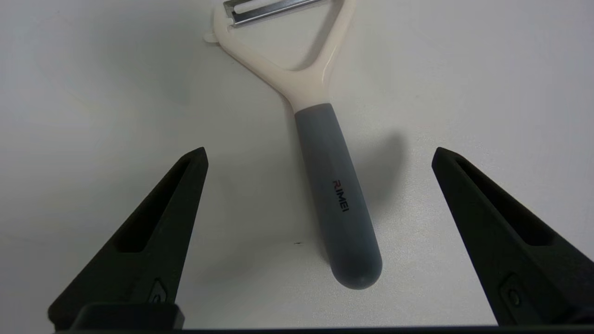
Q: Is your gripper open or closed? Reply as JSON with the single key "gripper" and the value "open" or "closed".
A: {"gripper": "open"}
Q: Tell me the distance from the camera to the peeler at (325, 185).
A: roughly 5.1 in
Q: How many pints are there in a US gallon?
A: 8 pints
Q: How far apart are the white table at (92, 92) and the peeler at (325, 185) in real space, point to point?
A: roughly 4.7 in
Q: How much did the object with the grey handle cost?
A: I can't tell its price from the photo.
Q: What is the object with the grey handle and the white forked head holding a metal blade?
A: A Y-shaped peeler
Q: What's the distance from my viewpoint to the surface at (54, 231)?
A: roughly 5.7 in
